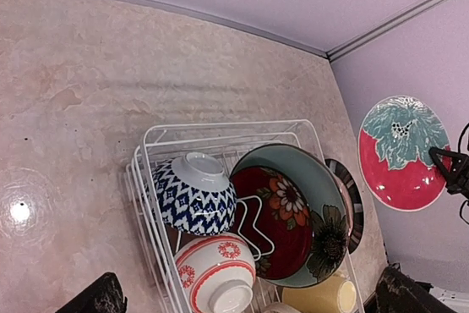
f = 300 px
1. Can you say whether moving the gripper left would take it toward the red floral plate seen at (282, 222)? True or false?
false
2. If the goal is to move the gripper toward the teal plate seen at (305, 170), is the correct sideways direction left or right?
right
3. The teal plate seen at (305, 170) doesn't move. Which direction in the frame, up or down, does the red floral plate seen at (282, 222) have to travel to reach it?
up
